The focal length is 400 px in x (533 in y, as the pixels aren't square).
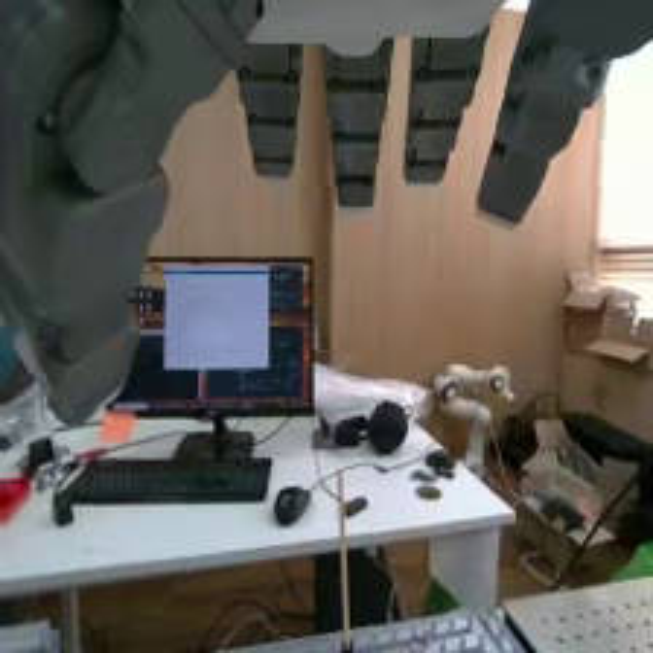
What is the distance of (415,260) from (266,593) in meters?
1.797

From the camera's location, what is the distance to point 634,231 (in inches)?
113.50

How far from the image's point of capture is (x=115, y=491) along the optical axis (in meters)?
0.845

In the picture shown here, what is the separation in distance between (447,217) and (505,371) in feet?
2.927

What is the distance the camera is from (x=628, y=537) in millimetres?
2040

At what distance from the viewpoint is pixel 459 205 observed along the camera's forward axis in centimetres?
280.4

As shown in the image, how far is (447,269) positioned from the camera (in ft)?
9.205

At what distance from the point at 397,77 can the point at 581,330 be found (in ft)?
6.362

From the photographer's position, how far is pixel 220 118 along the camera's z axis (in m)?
2.614

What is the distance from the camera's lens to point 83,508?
81.3cm

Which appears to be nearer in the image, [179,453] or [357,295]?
[179,453]

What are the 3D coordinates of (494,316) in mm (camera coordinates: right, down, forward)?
(1204, -51, 2934)

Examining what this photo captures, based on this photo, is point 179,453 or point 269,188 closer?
point 179,453

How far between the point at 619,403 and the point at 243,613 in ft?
8.328

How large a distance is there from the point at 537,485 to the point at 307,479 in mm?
1666

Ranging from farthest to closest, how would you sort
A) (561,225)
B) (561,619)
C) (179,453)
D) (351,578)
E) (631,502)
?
1. (561,225)
2. (631,502)
3. (351,578)
4. (179,453)
5. (561,619)

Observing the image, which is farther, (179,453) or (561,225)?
(561,225)

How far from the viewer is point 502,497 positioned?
8.287 feet

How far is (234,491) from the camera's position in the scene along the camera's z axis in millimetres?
861

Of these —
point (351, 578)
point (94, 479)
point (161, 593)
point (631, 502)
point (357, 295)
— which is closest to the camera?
point (94, 479)

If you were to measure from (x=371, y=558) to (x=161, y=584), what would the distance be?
1.137 metres

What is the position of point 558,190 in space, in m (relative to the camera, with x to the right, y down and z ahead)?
(1.734, -0.772, 3.019)

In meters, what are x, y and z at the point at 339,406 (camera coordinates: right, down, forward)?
(0.026, 0.176, 1.155)
